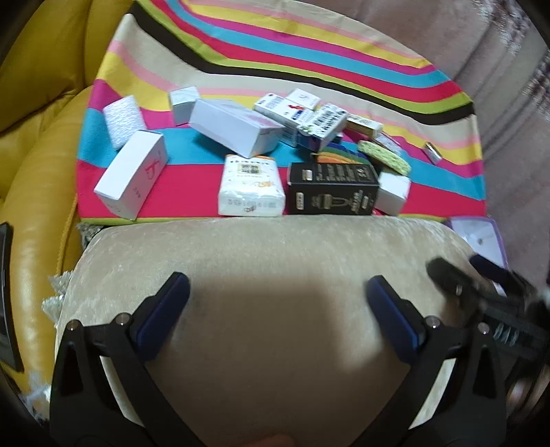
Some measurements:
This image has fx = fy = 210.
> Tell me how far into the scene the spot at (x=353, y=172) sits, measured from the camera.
0.168 m or so.
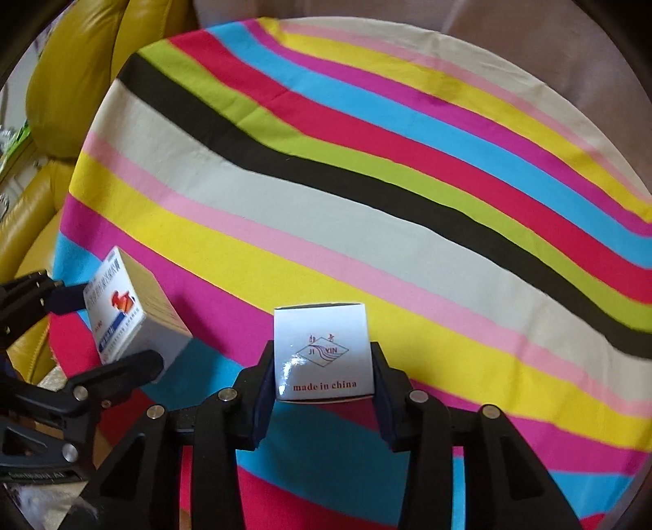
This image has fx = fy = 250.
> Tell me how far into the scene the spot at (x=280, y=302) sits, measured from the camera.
0.177 m or so.
